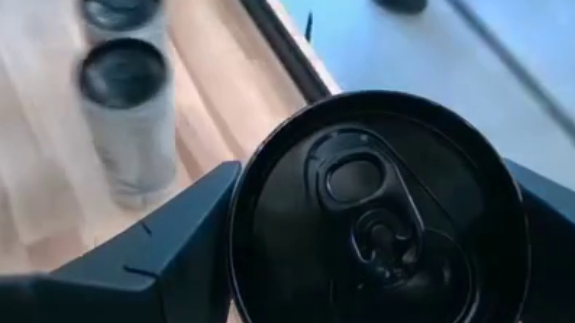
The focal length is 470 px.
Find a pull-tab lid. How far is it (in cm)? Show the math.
Position in the image: (380, 264)
Edges: (232, 226), (524, 224)
Size in the image = sqrt((524 - 232)^2 + (226 - 224)^2) = 292 px
True size ≈ 5.5 cm
Distance from the camera = focal length * true size / size in the image = 470 * 5.5 / 292 = 8.9 cm
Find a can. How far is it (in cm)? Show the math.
Position in the image: (126, 71)
Edges: (89, 126), (172, 120)
Size in the image = sqrt((172 - 89)^2 + (126 - 120)^2) = 83 px
True size ≈ 5.0 cm
Distance from the camera = focal length * true size / size in the image = 470 * 5.0 / 83 = 28.3 cm
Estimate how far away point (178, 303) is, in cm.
6.9
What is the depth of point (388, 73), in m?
1.706
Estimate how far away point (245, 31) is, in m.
0.534
